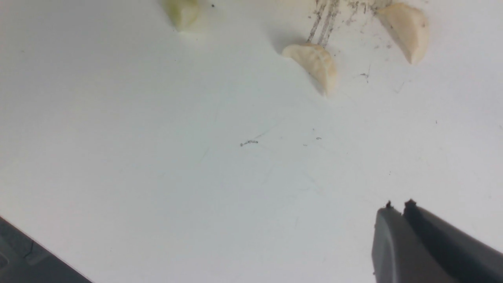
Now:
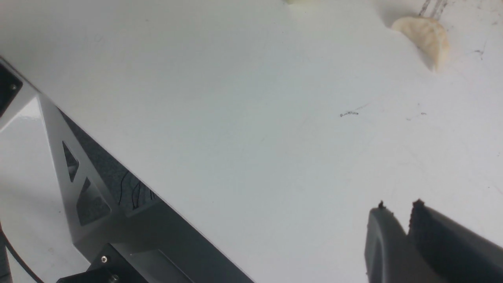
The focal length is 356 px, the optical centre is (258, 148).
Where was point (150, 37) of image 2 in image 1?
[26, 69]
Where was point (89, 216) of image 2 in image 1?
out of view
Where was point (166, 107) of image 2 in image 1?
[48, 147]
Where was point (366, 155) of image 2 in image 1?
[268, 185]
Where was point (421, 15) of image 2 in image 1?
[309, 41]
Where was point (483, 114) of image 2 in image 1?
[372, 135]
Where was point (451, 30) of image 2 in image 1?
[338, 55]
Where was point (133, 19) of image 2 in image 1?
[5, 50]
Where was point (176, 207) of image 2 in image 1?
[69, 260]
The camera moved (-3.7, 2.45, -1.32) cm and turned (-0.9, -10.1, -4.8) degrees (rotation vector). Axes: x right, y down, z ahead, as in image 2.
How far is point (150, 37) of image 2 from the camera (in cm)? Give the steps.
Same point in image 1: (26, 69)
Lens distortion: small
Corrected for the turn = (26, 69) rotated by (0.9, 10.1, 4.8) degrees = (113, 55)
Shift in x = 113 − 150 = -37 px
Pixels from centre = 113 − 258 = -145 px
Depth = (focal length × move right − pixels from centre × move ahead) ÷ shift = (356 × (-3.7) − (-145) × (-1.32)) ÷ (-37) = (-1317.2 − 191.4) ÷ (-37) = -1508.6 ÷ (-37) = 40.8 cm
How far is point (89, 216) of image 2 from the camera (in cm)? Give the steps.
Same point in image 1: out of view, so can't triangulate
Estimated depth ≈ 56.8 cm
